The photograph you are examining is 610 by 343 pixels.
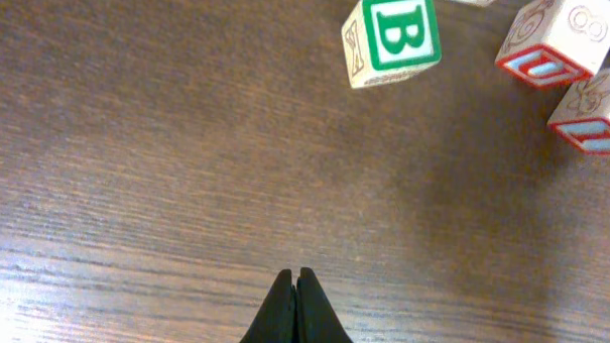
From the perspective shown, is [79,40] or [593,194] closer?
[79,40]

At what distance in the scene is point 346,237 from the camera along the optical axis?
0.161m

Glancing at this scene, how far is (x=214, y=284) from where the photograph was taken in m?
0.154

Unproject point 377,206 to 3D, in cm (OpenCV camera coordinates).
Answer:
(3.6, 1.7, 16.3)

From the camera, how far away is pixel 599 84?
0.513ft

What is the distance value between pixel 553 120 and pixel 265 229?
158 millimetres

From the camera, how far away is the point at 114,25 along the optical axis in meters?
0.145

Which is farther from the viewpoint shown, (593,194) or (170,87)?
(593,194)

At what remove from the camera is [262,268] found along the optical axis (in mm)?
156

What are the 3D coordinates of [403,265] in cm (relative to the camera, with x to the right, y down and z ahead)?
(5.0, 4.8, 16.6)

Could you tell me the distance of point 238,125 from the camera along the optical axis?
153 mm

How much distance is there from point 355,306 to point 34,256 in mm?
150

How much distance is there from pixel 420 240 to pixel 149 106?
5.76 inches

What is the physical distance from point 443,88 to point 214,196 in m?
0.125

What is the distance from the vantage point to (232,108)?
15.2cm

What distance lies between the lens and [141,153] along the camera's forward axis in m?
0.148

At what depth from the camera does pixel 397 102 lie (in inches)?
6.42

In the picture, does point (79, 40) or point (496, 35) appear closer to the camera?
point (79, 40)

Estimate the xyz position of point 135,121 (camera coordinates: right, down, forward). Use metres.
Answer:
(-0.077, -0.023, 0.147)

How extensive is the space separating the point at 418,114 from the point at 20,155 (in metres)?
0.186

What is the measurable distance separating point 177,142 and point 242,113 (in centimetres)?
3.3
